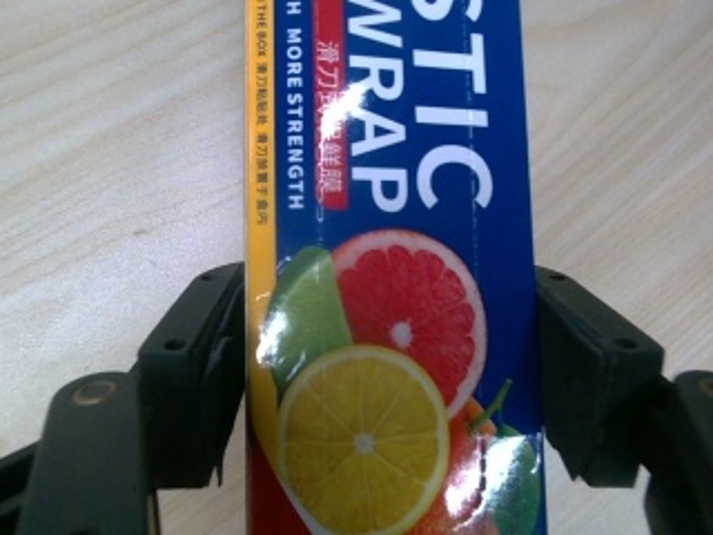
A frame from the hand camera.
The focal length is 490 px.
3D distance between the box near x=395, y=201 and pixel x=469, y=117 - 1.9 centimetres
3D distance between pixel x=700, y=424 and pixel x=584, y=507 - 10.9 centimetres
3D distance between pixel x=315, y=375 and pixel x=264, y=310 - 1.2 centimetres
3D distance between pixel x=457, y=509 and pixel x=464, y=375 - 2.0 centimetres
